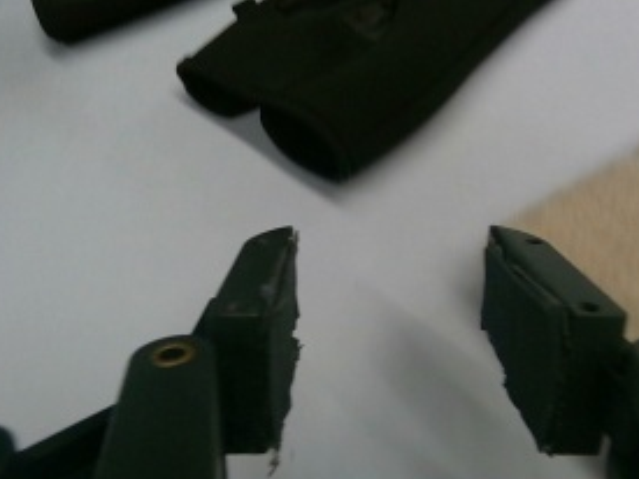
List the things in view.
There are two dark gripper jaws, a black item with two tube-like open ends, part of another black item, and a tan item at the right edge, all over a pale surface.
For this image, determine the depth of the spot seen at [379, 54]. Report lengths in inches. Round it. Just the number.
7
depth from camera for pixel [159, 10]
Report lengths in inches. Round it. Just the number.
9
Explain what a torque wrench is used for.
A torque wrench is used to tighten bolts or nuts to a set torque.
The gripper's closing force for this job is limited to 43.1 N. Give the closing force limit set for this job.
43.1 N
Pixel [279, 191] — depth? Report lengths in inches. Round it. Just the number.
7
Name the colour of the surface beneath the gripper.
The surface is white or pale grey.
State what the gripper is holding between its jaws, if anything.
Nothing; the jaws are empty.
